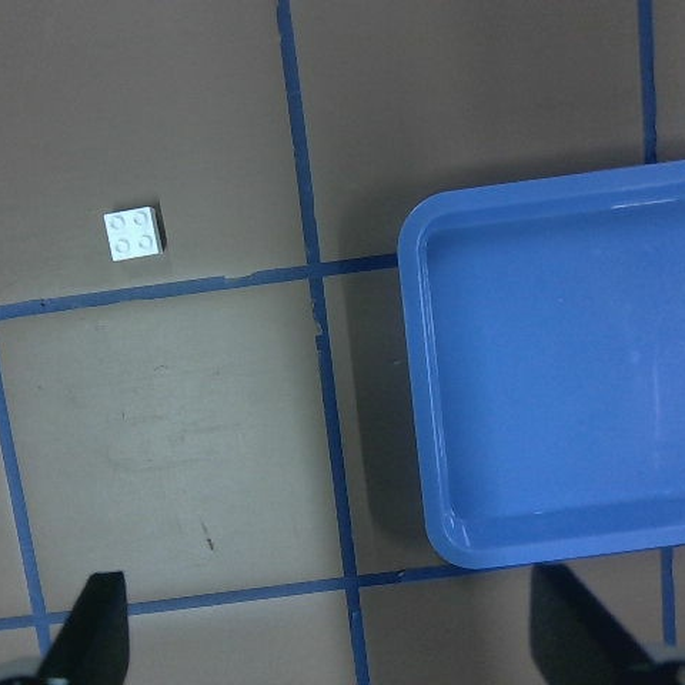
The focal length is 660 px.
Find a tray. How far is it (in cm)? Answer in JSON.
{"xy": [564, 298], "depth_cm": 47.1}
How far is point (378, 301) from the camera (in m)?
0.47
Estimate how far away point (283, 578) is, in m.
0.50
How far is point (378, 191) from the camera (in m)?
0.46
